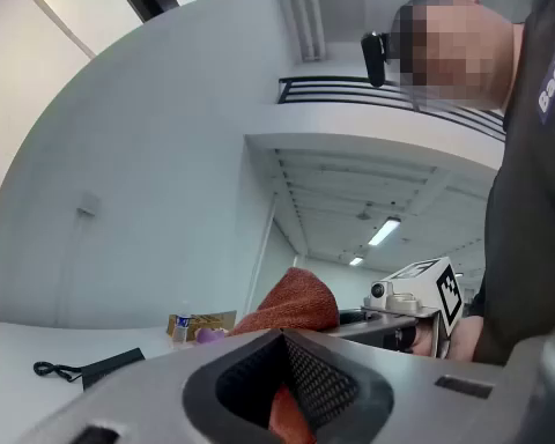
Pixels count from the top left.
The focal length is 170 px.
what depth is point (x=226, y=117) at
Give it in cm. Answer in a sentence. Point (x=226, y=117) appears at a camera distance of 127.1 cm.
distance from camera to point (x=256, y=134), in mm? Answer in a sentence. Relative to the camera, point (x=256, y=134) sits at a depth of 1505 mm.
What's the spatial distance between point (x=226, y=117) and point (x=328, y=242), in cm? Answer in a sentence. The direct distance between point (x=226, y=117) and point (x=328, y=242) works out to 322.2 cm.
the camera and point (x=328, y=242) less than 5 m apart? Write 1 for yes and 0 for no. 1
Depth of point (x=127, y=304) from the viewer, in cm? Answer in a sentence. Point (x=127, y=304) has a depth from the camera of 67.2 cm.
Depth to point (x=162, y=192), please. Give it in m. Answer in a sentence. Point (x=162, y=192) has a depth from the camera of 0.871 m.
